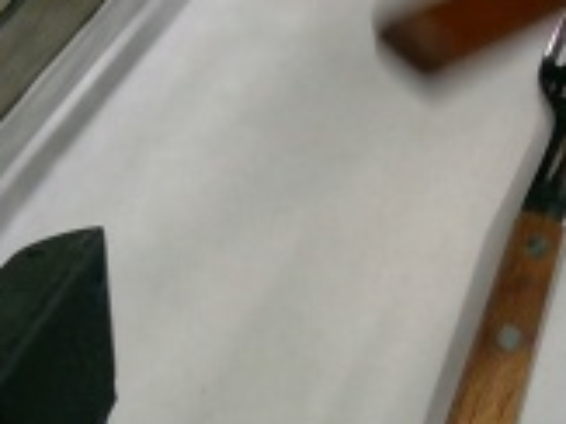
What's the camera depth reading for the spot at [217, 39]? Use a full sentence. In this image, the depth of the spot at [217, 39] is roughly 248mm.
What's the camera depth reading for the spot at [140, 168]? Use a full sentence. In this image, the depth of the spot at [140, 168] is roughly 222mm.
What's the camera depth reading for the spot at [230, 196]? Use a full sentence. In this image, the depth of the spot at [230, 196] is roughly 218mm.
What's the camera depth reading for the spot at [512, 408]? Use a full sentence. In this image, the depth of the spot at [512, 408] is roughly 177mm.
What's the camera depth reading for the spot at [446, 126]? Use a full sentence. In this image, the depth of the spot at [446, 126] is roughly 231mm.
What's the camera depth reading for the spot at [550, 311]? Use a full sentence. In this image, the depth of the spot at [550, 311] is roughly 200mm.
